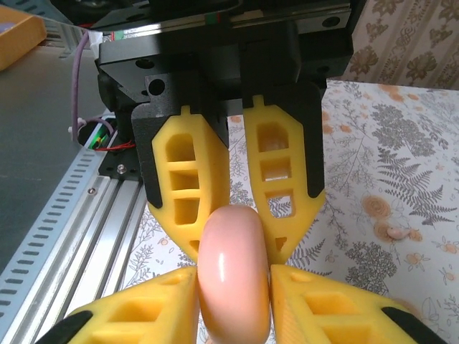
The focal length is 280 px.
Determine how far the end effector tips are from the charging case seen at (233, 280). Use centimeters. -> My estimate: 1.6 centimeters.
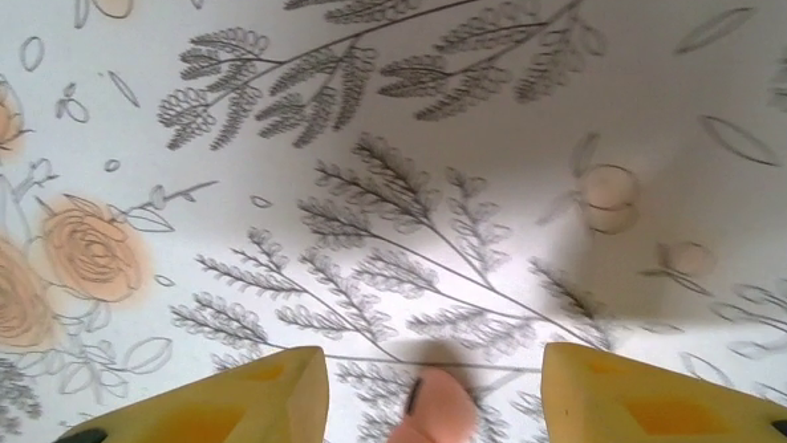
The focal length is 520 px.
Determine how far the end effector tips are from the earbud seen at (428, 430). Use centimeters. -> My estimate: 2.2 centimeters.
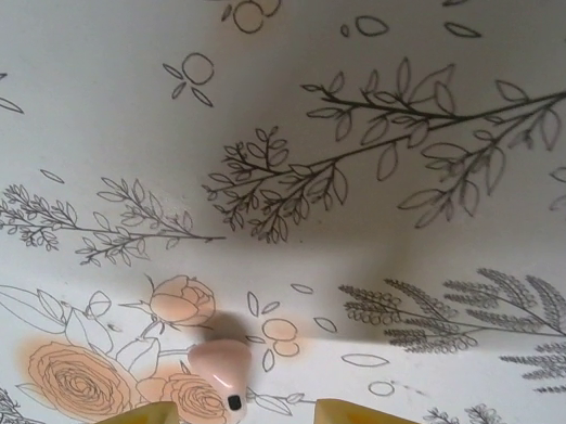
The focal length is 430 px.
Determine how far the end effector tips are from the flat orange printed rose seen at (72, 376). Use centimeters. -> My estimate: 7.4 centimeters.
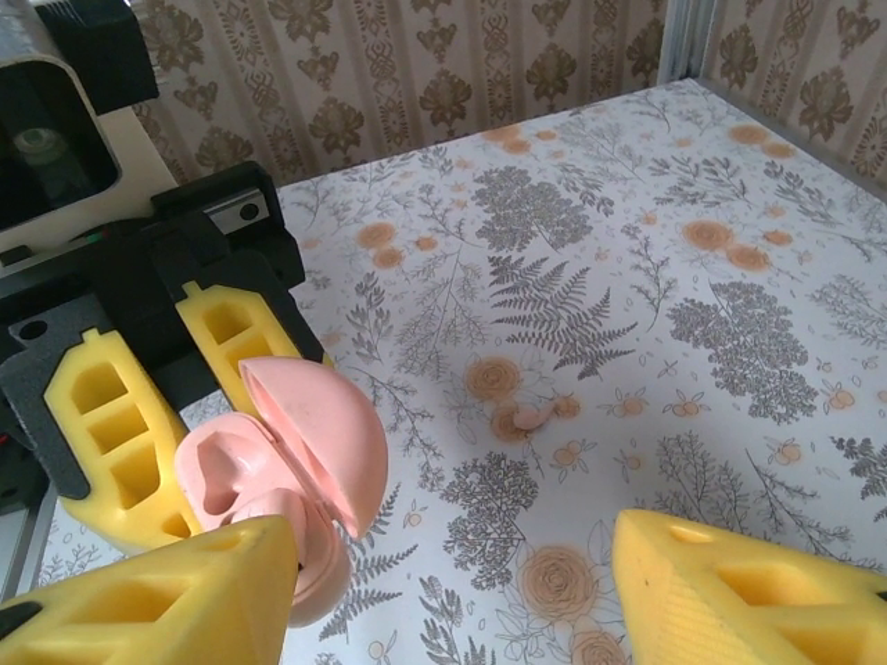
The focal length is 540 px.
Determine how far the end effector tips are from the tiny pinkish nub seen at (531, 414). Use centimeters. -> My estimate: 27.5 centimeters.
